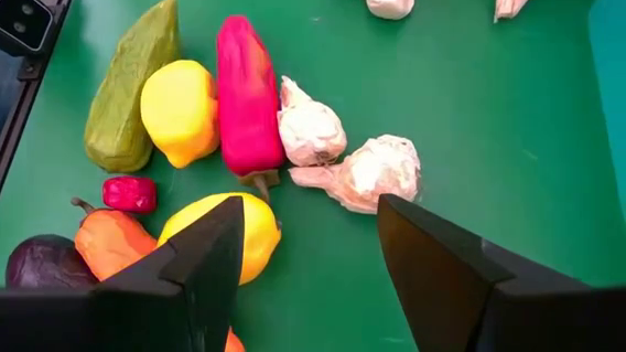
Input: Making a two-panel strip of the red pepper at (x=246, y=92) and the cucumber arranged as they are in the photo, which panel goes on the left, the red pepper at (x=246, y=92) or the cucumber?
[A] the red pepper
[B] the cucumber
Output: [B]
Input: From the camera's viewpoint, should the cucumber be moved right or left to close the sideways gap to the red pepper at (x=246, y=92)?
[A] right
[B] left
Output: [A]
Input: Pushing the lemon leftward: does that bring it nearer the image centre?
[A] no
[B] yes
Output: [A]
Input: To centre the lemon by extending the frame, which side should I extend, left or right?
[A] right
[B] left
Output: [B]
